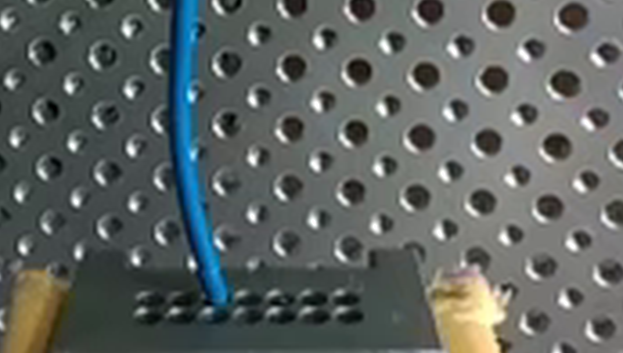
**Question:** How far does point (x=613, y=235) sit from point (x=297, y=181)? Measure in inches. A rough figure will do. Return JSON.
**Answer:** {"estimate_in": 4}

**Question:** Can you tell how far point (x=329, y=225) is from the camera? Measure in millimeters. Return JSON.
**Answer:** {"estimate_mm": 346}

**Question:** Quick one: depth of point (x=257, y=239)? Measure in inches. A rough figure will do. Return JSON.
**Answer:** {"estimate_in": 14}

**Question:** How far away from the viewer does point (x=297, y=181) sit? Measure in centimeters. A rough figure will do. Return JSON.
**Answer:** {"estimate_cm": 35}

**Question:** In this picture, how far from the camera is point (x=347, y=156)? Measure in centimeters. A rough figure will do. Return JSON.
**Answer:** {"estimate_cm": 34}

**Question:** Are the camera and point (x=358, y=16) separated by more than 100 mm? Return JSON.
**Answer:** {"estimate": true}

